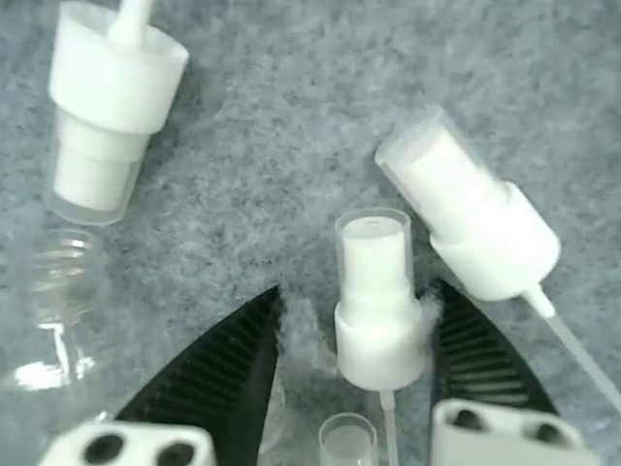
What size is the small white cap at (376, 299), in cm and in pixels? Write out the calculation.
Actual span ~ 4.4 cm
Opposite edges: (370, 208), (382, 389)
Span in pixels = sqrt((382 - 370)**2 + (389 - 208)**2) = 181 px
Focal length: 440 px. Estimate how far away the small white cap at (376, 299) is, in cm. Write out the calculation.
Distance from the camera = focal length * actual span / span in pixels = 440 * 4.4 / 181 = 10.7 cm
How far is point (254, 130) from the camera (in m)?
0.102
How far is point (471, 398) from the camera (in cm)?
8.5
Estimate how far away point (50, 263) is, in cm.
11.9
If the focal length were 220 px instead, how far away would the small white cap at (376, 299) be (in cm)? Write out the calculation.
Distance from the camera = focal length * actual span / span in pixels = 220 * 4.4 / 181 = 5.3 cm
